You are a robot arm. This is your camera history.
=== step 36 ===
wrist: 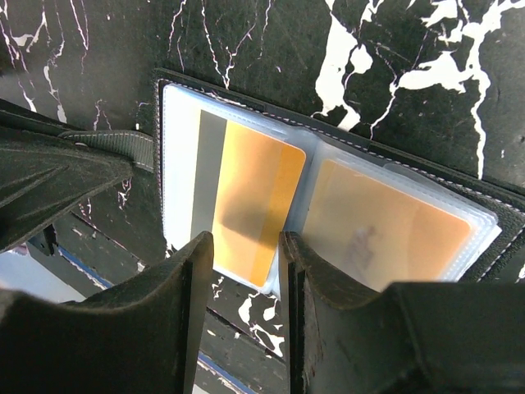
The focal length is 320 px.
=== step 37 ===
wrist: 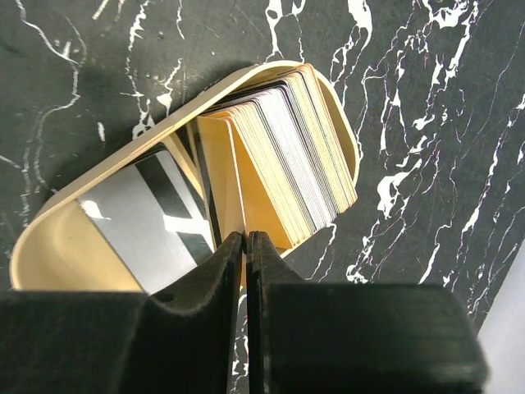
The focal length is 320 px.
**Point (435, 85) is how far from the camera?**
Roughly 256 mm from the viewpoint.

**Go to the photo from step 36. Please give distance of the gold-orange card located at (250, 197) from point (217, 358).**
I'd say 182 mm.

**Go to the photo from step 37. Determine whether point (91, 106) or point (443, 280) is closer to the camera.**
point (91, 106)

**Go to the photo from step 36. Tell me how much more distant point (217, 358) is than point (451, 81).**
The gap is 168 mm.

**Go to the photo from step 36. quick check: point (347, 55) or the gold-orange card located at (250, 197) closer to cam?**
Pretty sure it's point (347, 55).

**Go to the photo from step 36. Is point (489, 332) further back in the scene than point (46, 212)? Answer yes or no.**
No

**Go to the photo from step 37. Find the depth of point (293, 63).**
Approximately 162 mm.

